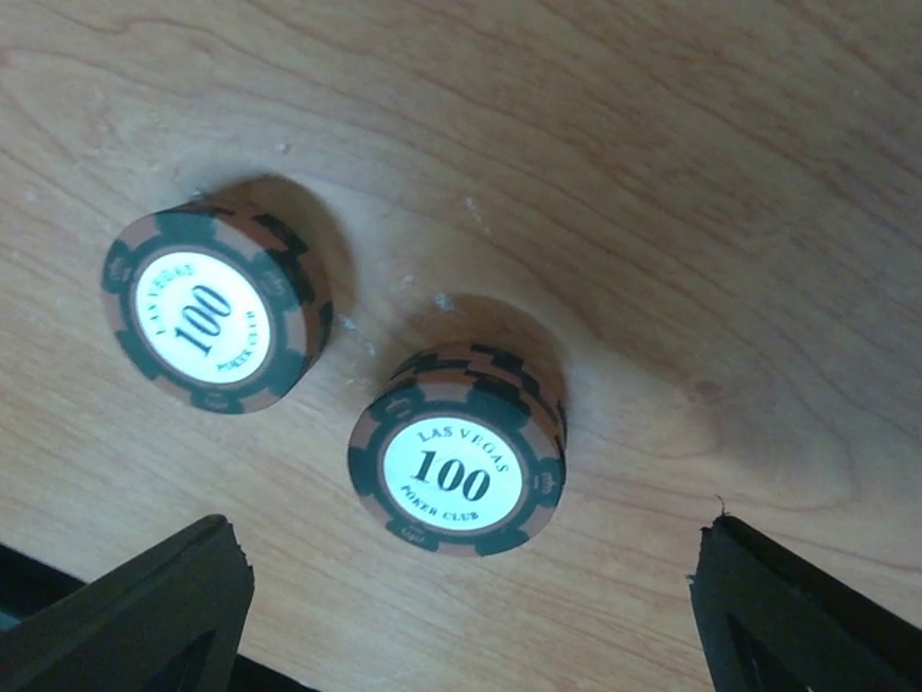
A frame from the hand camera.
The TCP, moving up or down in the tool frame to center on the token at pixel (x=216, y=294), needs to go 3.7 cm up.
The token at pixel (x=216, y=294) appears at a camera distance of 9.8 cm.
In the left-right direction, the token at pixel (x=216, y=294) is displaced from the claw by 4.4 cm left.
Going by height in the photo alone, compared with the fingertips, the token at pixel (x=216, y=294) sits higher.
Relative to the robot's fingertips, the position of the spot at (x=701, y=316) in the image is higher.
